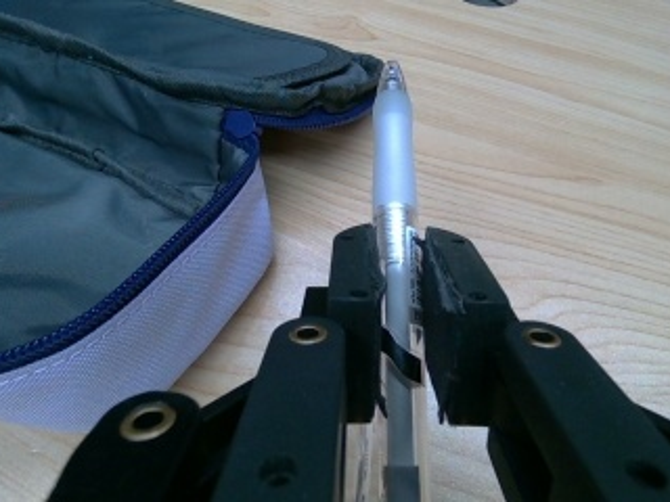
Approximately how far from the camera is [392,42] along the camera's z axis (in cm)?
25.9

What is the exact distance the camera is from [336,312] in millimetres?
78

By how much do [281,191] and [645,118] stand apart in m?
0.19

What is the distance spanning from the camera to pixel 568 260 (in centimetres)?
17.7

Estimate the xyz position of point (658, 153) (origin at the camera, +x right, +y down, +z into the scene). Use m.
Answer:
(0.157, -0.047, 0.211)

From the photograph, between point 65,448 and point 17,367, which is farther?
point 65,448

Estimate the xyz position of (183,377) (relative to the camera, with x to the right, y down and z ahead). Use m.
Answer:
(-0.050, 0.042, 0.153)

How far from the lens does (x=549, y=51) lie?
0.26 metres

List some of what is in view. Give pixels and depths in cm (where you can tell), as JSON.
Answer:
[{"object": "clear pen", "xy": [392, 157]}, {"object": "open pencil case", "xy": [76, 210], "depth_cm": 17.8}, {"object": "wooden tabletop", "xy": [629, 178], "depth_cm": 20.2}]

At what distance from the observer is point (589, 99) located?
0.23 metres

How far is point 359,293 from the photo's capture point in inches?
3.13

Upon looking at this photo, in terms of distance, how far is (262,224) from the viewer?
161 mm

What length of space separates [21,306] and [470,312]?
0.15 metres

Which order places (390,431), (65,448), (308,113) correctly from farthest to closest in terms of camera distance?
(308,113), (65,448), (390,431)

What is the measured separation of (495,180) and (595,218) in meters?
0.04

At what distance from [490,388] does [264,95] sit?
4.90 inches

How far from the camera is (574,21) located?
274mm

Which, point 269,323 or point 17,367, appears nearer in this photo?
point 17,367
